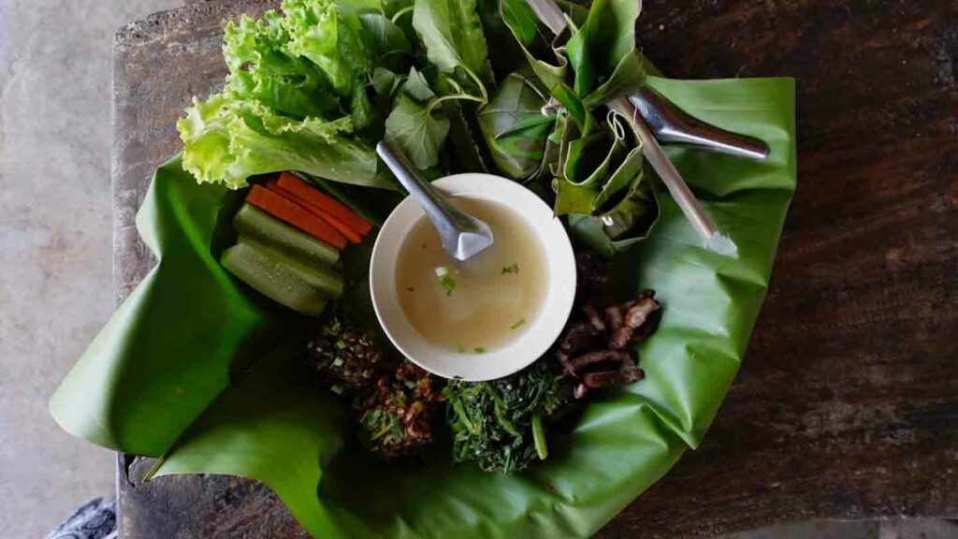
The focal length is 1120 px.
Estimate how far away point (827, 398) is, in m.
0.68
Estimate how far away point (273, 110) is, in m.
0.66
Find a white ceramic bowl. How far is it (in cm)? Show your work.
Position in the image: (537, 327)
Endpoints: (384, 329), (568, 237)
Span in pixels = √((568 − 384)² + (329 − 237)²) = 206 px
Real span ≈ 12.2 cm
Distance = focal length × real span / span in pixels = 1120 × 12.2 / 206 = 66.3 cm
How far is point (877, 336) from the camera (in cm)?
68.0
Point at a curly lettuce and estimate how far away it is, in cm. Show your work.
Position in the image: (270, 146)
Endpoints: (181, 132), (375, 159)
Span in pixels = √((375 − 181)² + (159 − 132)²) = 196 px
Real span ≈ 11.3 cm
Distance = focal length × real span / span in pixels = 1120 × 11.3 / 196 = 64.6 cm
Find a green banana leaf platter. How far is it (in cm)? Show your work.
Position in the image: (303, 439)
Endpoints: (62, 422), (762, 296)
Span in pixels = √((762 − 62)² + (422 − 296)²) = 711 px
Real span ≈ 41.0 cm
Distance = focal length × real span / span in pixels = 1120 × 41.0 / 711 = 64.6 cm
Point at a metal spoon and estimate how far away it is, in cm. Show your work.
Position in the image: (439, 208)
Endpoints: (377, 144), (479, 252)
Span in pixels = √((479 − 377)² + (252 − 144)²) = 149 px
Real span ≈ 8.5 cm
Distance = focal length × real span / span in pixels = 1120 × 8.5 / 149 = 63.9 cm
